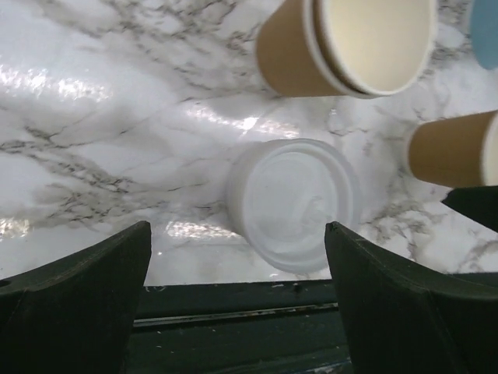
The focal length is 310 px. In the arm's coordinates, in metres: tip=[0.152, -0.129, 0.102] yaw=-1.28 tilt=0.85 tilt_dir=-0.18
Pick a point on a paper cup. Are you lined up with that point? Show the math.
Paper cup: pixel (377, 42)
Spot straight below the gripper: (184, 199)
Gap right in the image ≈ 0.091 m
Gap up in the image ≈ 0.100 m
Image right, in the arm's axes = (cos(yaw), sin(yaw)) = (cos(-1.28), sin(-1.28)) = (0.287, -0.958)
Image up, in the arm's axes = (-sin(yaw), cos(yaw)) = (0.958, 0.287)
Move = gap right * image right + gap up * image up = 0.091 * (0.287, -0.958) + 0.100 * (0.958, 0.287) = (0.122, -0.058) m
New position = tip + move = (0.152, -0.129) + (0.122, -0.058) = (0.274, -0.187) m
Distance to move = sqrt(0.122^2 + (-0.058)^2) = 0.135 m
Lined up (within 0.02 m)? 0.135 >= 0.02, so no
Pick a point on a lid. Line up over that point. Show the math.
Lid: pixel (291, 187)
Spot straight below the gripper: (184, 199)
Gap right in the image ≈ 0.067 m
Gap up in the image ≈ 0.010 m
Image right, in the arm's axes = (cos(yaw), sin(yaw)) = (cos(-1.28), sin(-1.28)) = (0.287, -0.958)
Image up, in the arm's axes = (-sin(yaw), cos(yaw)) = (0.958, 0.287)
Move = gap right * image right + gap up * image up = 0.067 * (0.287, -0.958) + 0.010 * (0.958, 0.287) = (0.029, -0.061) m
New position = tip + move = (0.152, -0.129) + (0.029, -0.061) = (0.181, -0.190) m
Distance to move = sqrt(0.029^2 + (-0.061)^2) = 0.068 m
Lined up before the move (within 0.02 m)? 0.068 >= 0.02, so no
